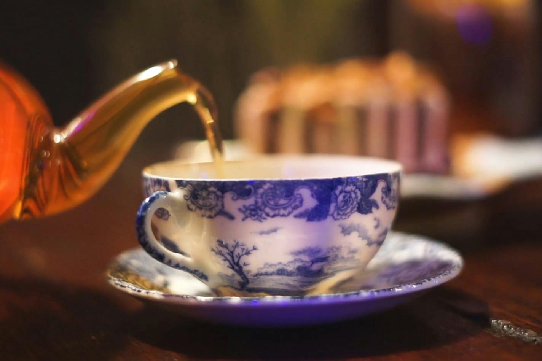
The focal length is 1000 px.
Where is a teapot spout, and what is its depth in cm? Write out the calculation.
Pixel: (98, 140)
Edges: (16, 213), (179, 71)
Apparent size = √((179 - 16)² + (213 - 71)²) = 216 px
Real size ≈ 8.4 cm
Distance from the camera = focal length · real size / apparent size = 1000 · 8.4 / 216 = 38.9 cm
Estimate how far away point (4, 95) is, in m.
0.37
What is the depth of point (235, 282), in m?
0.36
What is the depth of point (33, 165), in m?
0.38
